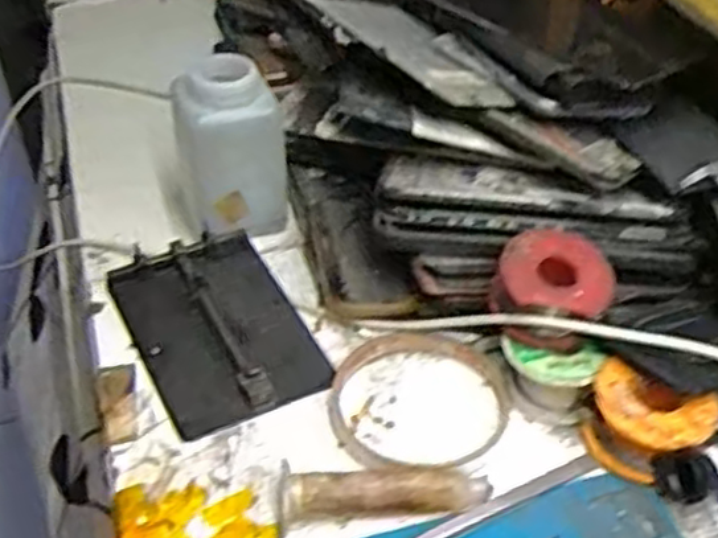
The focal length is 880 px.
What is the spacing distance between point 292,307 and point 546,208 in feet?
0.465

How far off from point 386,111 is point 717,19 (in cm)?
16.8

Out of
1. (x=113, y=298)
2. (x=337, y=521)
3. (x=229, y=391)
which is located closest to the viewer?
(x=337, y=521)

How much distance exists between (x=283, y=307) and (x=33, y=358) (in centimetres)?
32.3

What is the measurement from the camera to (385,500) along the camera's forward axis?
36.0 centimetres

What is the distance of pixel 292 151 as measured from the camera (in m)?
0.536

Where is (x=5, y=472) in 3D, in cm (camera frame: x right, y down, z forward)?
(-60.0, 34.7, 152.7)

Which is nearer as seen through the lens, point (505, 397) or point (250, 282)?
point (505, 397)

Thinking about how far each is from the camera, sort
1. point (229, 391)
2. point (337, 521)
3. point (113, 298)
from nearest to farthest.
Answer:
point (337, 521) → point (229, 391) → point (113, 298)

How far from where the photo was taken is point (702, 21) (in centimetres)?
42.9

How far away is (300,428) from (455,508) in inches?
3.29

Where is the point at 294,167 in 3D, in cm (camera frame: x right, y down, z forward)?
(-3.9, -6.2, 53.8)

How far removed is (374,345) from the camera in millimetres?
438

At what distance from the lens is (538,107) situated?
0.438 meters

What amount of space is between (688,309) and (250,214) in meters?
0.243

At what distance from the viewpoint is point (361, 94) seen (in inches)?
17.91

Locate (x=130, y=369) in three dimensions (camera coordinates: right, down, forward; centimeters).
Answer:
(-11.1, 4.9, 43.4)

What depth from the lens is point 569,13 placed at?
521mm

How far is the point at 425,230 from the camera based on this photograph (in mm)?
444

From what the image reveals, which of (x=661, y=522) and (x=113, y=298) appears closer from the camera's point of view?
(x=661, y=522)

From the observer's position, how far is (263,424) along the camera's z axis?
409 mm

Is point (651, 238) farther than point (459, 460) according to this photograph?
Yes
